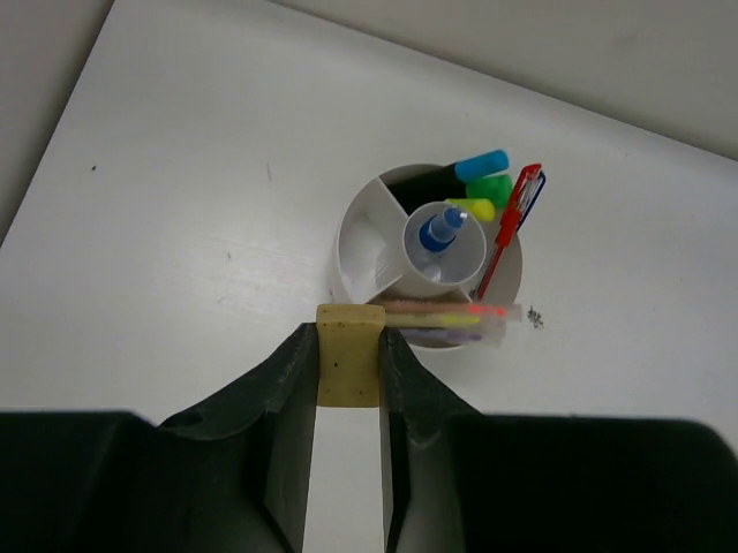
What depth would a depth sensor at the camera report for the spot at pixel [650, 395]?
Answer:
17.7 in
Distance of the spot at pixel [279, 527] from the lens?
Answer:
3.3 in
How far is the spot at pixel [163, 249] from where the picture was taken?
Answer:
15.6 in
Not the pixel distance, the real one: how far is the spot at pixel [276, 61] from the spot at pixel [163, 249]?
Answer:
8.9 in
